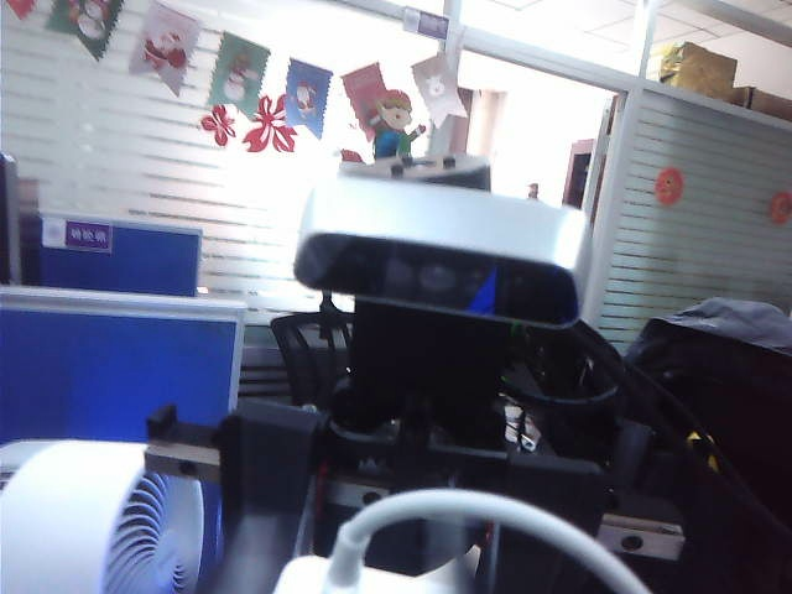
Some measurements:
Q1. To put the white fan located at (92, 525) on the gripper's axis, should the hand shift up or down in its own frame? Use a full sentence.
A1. In the gripper's own frame, the vertical direction toward the white fan located at (92, 525) is down.

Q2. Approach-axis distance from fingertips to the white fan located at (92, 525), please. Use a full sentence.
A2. The axial distance from the jaws to the white fan located at (92, 525) is 223mm.

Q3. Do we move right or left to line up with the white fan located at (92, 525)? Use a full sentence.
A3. The lateral correction needed for the white fan located at (92, 525) is to the left.

